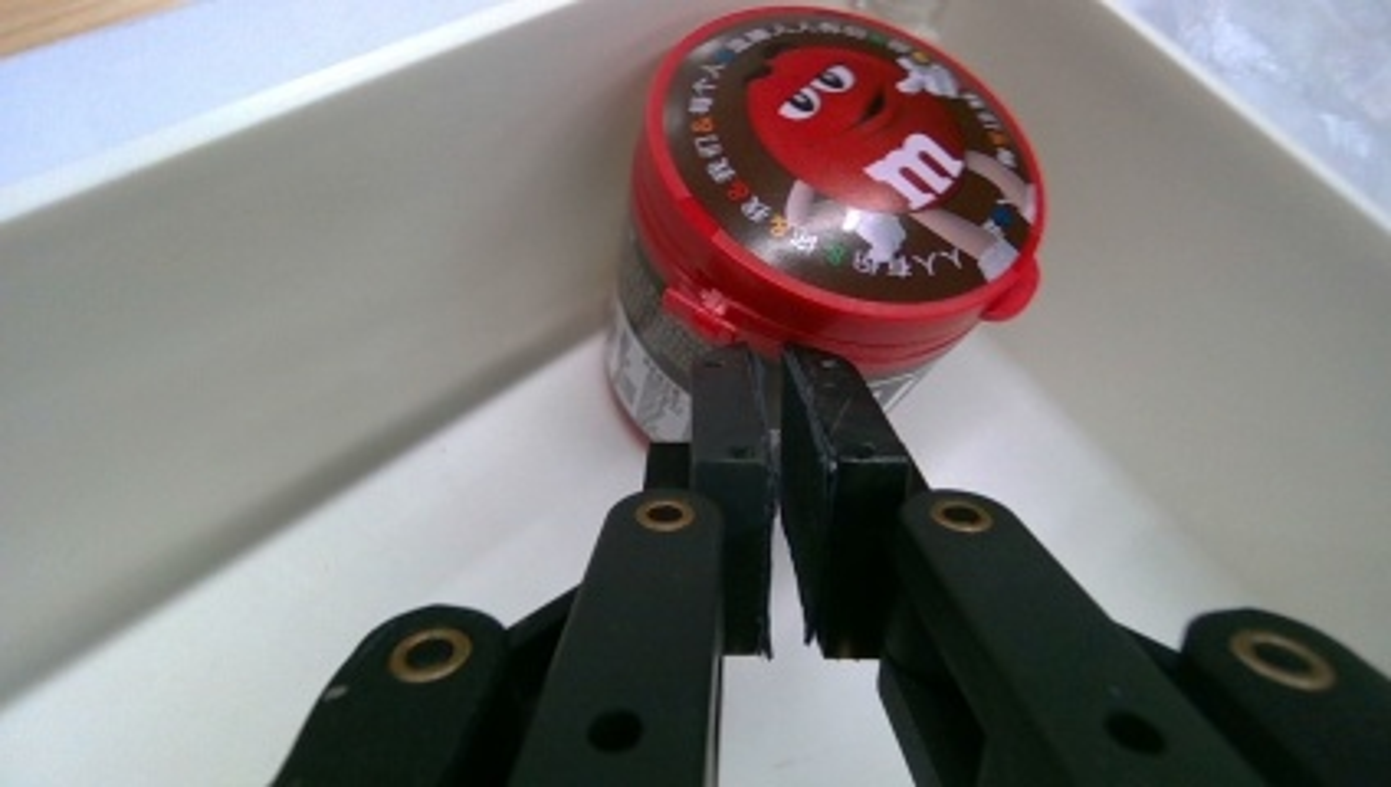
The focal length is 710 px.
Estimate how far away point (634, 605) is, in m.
0.060
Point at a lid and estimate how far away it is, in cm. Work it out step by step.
Position in the image: (841, 165)
Opposite edges: (645, 149), (1042, 196)
Size in the image = sqrt((1042 - 645)^2 + (196 - 149)^2) = 400 px
Physical size: about 7.3 cm
Depth = focal length * physical size / size in the image = 710 * 7.3 / 400 = 13.0 cm
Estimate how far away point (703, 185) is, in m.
0.120
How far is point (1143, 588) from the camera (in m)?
0.174
